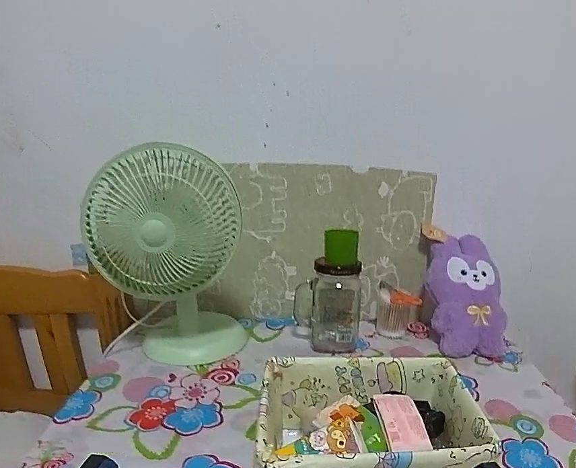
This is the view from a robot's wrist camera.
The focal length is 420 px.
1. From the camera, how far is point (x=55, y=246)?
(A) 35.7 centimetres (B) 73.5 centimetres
(B)
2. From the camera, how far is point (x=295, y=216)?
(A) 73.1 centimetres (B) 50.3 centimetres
(A)
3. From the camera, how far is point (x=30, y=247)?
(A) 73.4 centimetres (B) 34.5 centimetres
(A)
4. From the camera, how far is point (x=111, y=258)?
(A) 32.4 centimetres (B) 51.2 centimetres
(B)
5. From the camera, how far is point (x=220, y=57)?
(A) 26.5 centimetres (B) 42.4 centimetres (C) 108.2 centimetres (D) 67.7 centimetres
(D)
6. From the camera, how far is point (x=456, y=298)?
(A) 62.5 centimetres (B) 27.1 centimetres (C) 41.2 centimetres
(A)
